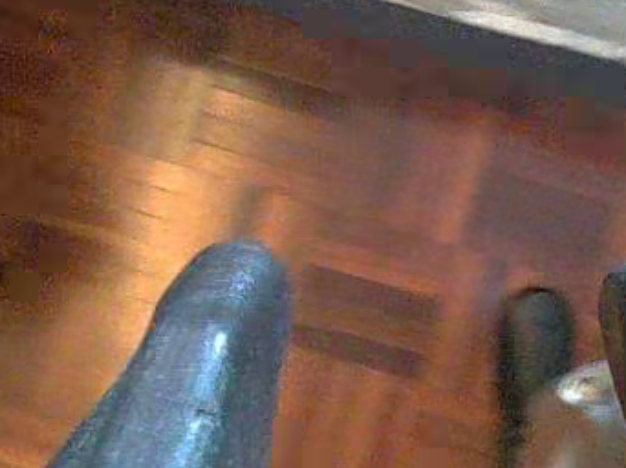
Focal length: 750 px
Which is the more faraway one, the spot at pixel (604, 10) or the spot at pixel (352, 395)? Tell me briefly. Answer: The spot at pixel (352, 395), I'd say.
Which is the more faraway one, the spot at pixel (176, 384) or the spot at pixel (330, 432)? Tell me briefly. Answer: The spot at pixel (330, 432), I'd say.
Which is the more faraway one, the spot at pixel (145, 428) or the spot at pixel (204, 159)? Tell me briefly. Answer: The spot at pixel (204, 159), I'd say.
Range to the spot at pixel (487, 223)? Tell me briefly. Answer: About 0.660 m.
